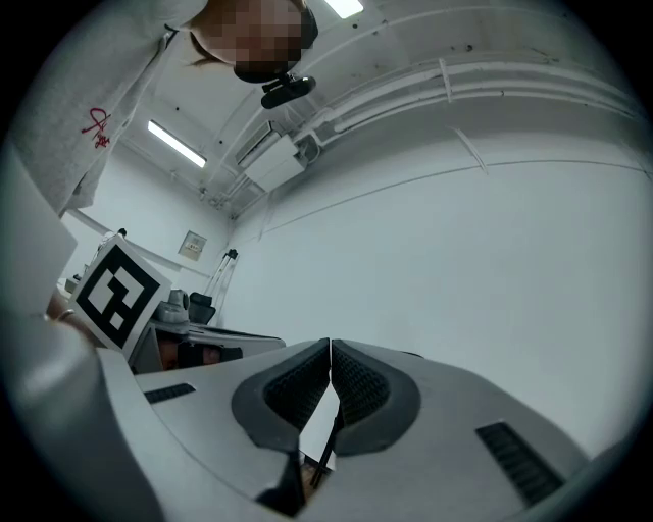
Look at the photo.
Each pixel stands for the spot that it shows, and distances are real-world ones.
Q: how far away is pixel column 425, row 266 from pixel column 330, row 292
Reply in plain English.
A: Straight-line distance, pixel column 330, row 292 to pixel column 425, row 266: 0.60 m.
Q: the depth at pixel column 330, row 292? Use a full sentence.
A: The distance from the camera to pixel column 330, row 292 is 1.00 m.
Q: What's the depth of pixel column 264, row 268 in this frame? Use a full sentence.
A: The estimated depth of pixel column 264, row 268 from the camera is 1.59 m.
